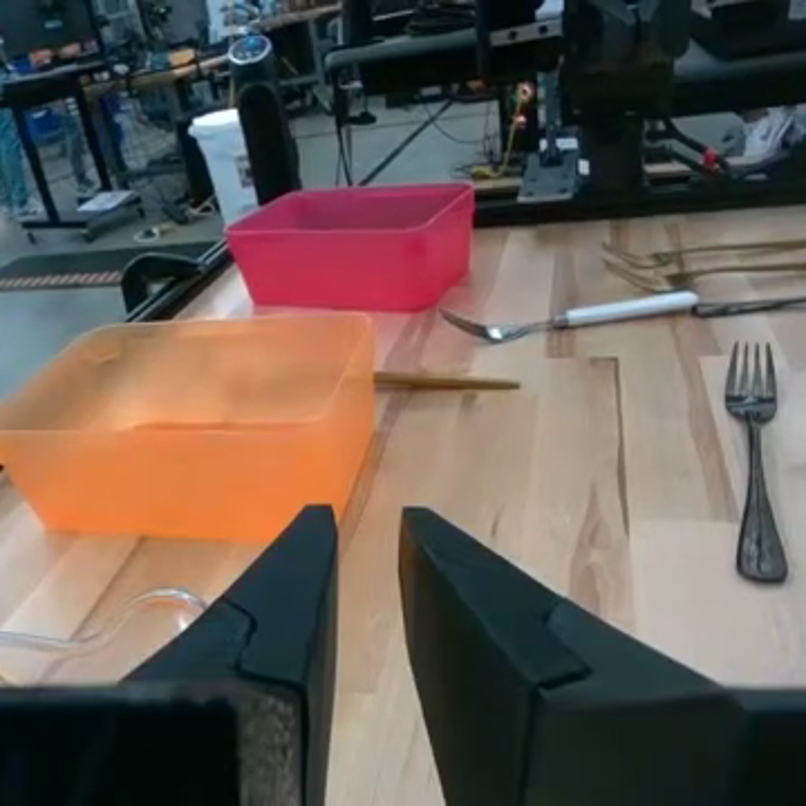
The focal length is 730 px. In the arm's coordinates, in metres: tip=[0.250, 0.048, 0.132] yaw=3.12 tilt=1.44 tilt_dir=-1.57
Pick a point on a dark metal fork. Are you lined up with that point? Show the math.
Dark metal fork: at (751, 388)
Spot straight below the gripper: below the image
Gap right in the image ≈ 0.210 m
Gap up in the image ≈ 0.257 m
Image right, in the arm's axes = (cos(yaw), sin(yaw)) = (cos(3.12), sin(3.12)) = (-1.000, 0.022)
Image up, in the arm's axes = (-sin(yaw), cos(yaw)) = (-0.022, -1.000)
Move = gap right · image right + gap up · image up = 0.210 · (-1.000, 0.022) + 0.257 · (-0.022, -1.000) = (-0.216, -0.252) m
Goal = tip + move = (0.250, 0.048) + (-0.216, -0.252) = (0.034, -0.204) m
Length of the move = √((-0.216)² + (-0.252)²) = 0.332 m
Lined up (within 0.02 m)? 0.332 ≥ 0.02, so no
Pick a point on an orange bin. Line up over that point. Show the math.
Orange bin: at (247, 455)
Spot straight below the gripper: below the image
Gap right in the image ≈ -0.050 m
Gap up in the image ≈ 0.186 m
Image right, in the arm's axes = (cos(yaw), sin(yaw)) = (cos(3.12), sin(3.12)) = (-1.000, 0.022)
Image up, in the arm's axes = (-sin(yaw), cos(yaw)) = (-0.022, -1.000)
Move = gap right · image right + gap up · image up = -0.050 · (-1.000, 0.022) + 0.186 · (-0.022, -1.000) = (0.046, -0.187) m
Goal = tip + move = (0.250, 0.048) + (0.046, -0.187) = (0.296, -0.139) m
Length of the move = √(0.046² + (-0.187)²) = 0.193 m
Lined up before the move (within 0.02 m)? 0.193 ≥ 0.02, so no
